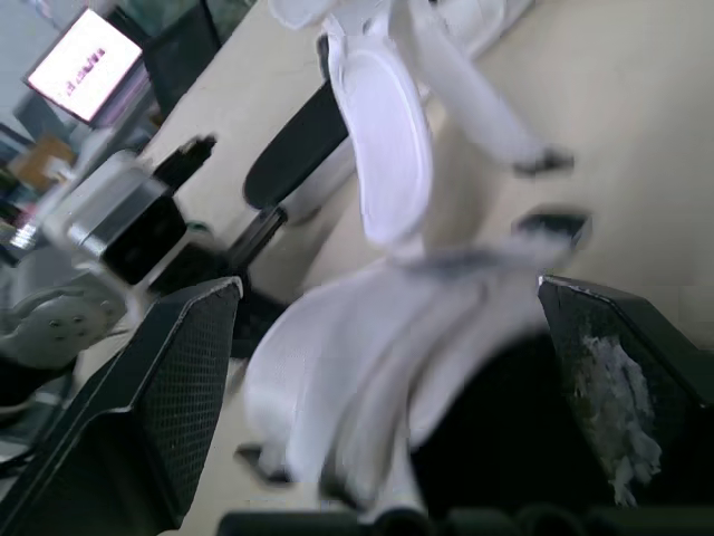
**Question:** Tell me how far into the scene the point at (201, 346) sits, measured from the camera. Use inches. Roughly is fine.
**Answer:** ~3 inches

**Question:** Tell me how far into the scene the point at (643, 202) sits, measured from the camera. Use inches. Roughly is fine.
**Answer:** ~6 inches

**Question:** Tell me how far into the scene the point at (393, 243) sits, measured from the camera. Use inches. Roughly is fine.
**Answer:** ~6 inches

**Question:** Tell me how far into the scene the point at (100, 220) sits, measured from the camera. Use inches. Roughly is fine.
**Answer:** ~7 inches

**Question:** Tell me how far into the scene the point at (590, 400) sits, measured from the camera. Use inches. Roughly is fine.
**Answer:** ~3 inches

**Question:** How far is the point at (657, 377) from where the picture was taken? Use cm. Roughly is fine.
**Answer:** ~6 centimeters

